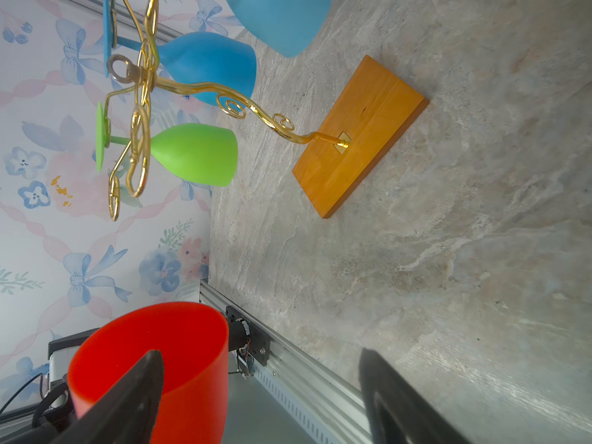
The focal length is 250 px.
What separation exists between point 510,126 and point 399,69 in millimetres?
156

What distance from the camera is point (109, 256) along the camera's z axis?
0.651 m

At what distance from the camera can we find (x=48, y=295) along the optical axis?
1.825ft

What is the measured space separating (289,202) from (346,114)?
0.198 m

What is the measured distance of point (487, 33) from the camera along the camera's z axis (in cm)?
31.0

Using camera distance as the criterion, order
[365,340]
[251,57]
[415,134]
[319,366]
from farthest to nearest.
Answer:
1. [319,366]
2. [365,340]
3. [415,134]
4. [251,57]

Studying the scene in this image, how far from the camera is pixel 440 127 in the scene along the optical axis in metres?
0.340

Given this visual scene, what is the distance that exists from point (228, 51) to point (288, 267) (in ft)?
1.242

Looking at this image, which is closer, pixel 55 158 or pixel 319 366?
pixel 319 366

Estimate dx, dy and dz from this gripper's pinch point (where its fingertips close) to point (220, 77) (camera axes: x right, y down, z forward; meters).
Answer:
(-0.079, -0.217, 0.202)

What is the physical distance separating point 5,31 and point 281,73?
0.635 metres

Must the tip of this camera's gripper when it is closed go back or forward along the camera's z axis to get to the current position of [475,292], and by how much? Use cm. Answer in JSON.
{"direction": "forward", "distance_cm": 22.1}

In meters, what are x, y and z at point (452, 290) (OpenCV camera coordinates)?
(0.184, 0.077, 0.329)

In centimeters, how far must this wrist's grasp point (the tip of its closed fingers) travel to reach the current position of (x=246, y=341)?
58.7

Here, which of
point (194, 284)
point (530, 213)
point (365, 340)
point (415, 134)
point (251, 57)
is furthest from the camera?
point (194, 284)

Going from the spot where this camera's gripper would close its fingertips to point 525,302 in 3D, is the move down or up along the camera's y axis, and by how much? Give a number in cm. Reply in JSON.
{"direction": "down", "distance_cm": 2.5}

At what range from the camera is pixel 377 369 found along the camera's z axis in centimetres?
9.4

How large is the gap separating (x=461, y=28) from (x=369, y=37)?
0.419 feet

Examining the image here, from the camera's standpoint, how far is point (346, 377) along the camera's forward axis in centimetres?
43.0

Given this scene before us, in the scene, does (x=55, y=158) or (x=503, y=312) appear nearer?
(x=503, y=312)

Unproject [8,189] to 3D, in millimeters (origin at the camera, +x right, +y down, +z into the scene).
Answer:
(-668, -71, 487)

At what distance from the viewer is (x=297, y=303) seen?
51.5cm

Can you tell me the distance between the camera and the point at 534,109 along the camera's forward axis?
0.284 metres

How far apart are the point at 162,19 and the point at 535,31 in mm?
806

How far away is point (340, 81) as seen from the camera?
447 millimetres

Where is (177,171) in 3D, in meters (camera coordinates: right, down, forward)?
(-0.163, -0.064, 0.318)

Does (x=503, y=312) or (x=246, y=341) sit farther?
(x=246, y=341)
